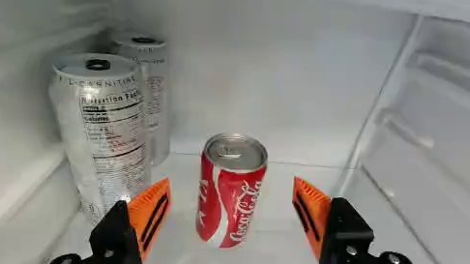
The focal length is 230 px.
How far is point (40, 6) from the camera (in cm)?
15.8
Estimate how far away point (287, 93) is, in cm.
32.6
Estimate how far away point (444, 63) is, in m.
0.26
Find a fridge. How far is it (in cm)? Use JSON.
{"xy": [352, 36], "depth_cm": 28.8}
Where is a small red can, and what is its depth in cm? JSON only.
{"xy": [234, 160], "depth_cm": 18.5}
